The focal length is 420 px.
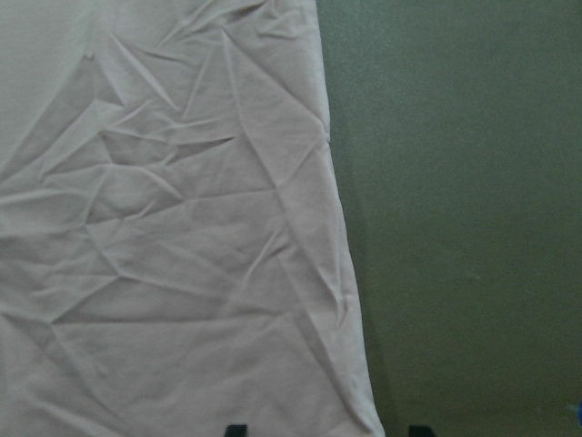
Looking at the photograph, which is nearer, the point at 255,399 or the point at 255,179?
the point at 255,399

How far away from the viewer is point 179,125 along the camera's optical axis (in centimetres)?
19.3

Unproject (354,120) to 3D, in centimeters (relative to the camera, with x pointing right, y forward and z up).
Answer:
(2.8, 19.3, 4.4)

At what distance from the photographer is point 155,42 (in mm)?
206

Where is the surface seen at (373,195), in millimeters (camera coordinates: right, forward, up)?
(35, 183, 9)

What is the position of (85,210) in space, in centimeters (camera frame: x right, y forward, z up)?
(-9.0, 18.3, 0.3)

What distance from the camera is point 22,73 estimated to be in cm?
20.2

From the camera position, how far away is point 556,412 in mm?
159

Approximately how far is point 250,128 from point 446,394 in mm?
137

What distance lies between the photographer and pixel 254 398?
16.1 centimetres

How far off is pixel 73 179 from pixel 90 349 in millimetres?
74

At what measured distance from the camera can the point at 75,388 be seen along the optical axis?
164 mm

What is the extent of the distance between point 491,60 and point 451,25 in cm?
2.6

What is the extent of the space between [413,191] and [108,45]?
0.162m

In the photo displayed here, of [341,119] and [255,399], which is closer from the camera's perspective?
[255,399]

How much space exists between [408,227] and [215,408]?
0.106 m

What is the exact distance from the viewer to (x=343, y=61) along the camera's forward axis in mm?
201

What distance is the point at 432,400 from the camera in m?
0.161

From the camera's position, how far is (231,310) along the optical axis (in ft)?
0.559

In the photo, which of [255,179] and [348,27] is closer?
[255,179]
